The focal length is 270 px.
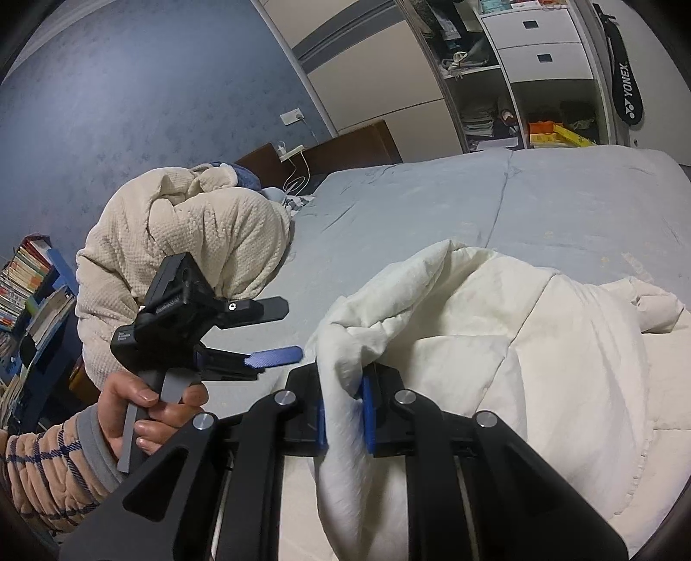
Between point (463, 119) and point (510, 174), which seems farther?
point (463, 119)

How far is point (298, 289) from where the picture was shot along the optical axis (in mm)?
633

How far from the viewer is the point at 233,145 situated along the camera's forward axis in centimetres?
132.8

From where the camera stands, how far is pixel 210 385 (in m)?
0.47

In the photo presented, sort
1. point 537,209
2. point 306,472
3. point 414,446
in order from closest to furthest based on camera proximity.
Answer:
point 414,446
point 306,472
point 537,209

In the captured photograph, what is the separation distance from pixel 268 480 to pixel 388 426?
0.04 metres

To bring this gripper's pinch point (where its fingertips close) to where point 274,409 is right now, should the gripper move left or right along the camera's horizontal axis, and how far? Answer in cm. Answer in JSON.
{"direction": "left", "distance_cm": 2.3}

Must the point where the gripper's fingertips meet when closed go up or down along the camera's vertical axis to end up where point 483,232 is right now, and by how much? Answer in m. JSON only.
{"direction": "up", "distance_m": 0.129}

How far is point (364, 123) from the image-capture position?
5.004ft

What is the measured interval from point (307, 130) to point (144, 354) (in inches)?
71.49

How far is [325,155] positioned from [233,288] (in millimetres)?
913

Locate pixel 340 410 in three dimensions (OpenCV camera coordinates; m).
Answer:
(-0.001, 0.045, 0.083)

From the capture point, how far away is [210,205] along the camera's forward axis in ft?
2.14

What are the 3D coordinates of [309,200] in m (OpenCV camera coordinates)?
(-0.167, -0.369, 1.198)

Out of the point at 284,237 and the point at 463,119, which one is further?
the point at 463,119

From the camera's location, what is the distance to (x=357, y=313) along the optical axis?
12.5 centimetres

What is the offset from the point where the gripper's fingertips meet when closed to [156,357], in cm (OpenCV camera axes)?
(-16.1, 2.9, 4.8)

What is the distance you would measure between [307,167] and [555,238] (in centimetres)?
133.6

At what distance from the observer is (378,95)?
1299mm

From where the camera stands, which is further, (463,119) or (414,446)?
(463,119)

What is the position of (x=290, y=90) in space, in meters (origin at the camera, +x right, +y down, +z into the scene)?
(-0.373, -1.311, 1.474)

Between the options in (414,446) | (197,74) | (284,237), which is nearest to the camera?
(414,446)

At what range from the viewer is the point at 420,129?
4.293 ft

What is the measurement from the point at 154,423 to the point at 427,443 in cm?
21.0

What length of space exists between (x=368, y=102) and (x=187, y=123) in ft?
3.58

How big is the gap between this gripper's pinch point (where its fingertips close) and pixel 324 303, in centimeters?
40.7

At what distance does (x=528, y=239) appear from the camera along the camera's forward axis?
0.38m
